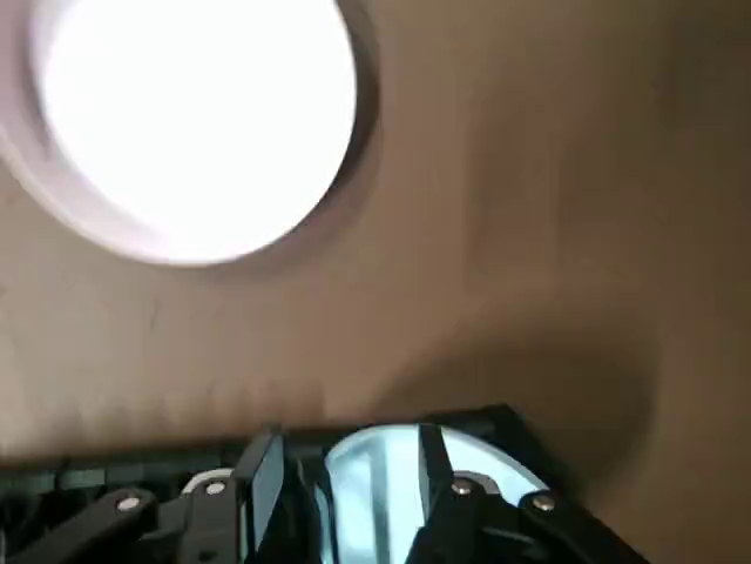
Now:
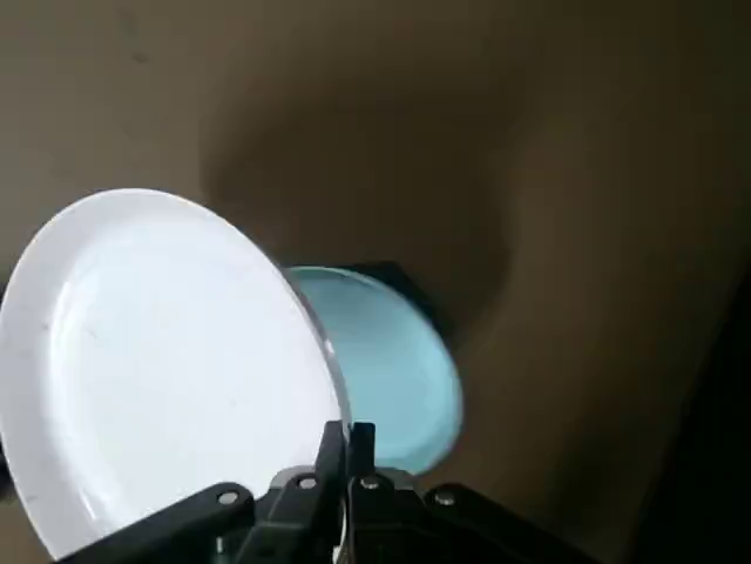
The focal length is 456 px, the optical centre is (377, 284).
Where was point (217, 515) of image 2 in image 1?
on the gripper
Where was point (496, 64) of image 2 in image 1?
[610, 178]
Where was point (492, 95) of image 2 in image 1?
[607, 212]
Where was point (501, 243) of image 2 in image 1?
[631, 380]
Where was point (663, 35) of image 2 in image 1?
out of view
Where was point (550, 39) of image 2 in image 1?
[674, 145]
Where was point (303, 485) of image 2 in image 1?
on the gripper
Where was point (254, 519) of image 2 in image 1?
on the gripper
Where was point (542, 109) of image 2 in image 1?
[671, 223]
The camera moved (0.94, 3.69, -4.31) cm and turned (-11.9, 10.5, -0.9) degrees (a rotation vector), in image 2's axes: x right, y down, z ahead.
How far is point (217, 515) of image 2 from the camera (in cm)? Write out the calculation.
Match in image 1: it moves with the camera, so can't triangulate
Depth ≈ 9.6 cm
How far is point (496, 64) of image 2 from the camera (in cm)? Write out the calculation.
Match in image 1: (610, 178)
Lens distortion: small
Without the rotation = (610, 178) rotated by (11.9, -10.5, 0.9) degrees = (527, 87)
Parallax in x = 527 − 496 = 31 px
Pixels from centre = 527 − 377 = 150 px
Depth = (focal length × move right − pixels from centre × move ahead) / parallax = (456 × 0.94 − 150 × (-4.31)) / 31 = (428.64 − (-646.5)) / 31 = 1075.14 / 31 = 34.7 cm
